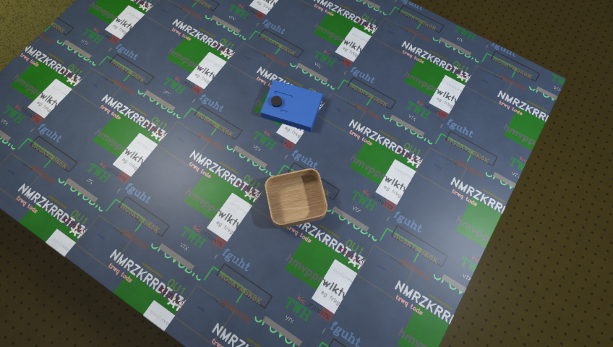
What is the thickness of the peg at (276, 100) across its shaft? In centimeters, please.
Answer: 2.8 centimeters
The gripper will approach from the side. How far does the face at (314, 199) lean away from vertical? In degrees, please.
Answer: 90°
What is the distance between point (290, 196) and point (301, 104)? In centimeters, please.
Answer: 24.6 centimeters
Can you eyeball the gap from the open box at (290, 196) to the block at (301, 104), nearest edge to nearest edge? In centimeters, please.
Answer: 11.7 centimeters
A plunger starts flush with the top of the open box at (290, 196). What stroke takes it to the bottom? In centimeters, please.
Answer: 4.3 centimeters
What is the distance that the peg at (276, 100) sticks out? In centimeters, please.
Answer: 1.1 centimeters
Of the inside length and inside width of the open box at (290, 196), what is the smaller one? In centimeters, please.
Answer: 11.4 centimeters
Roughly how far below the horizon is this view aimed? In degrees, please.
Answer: 72°
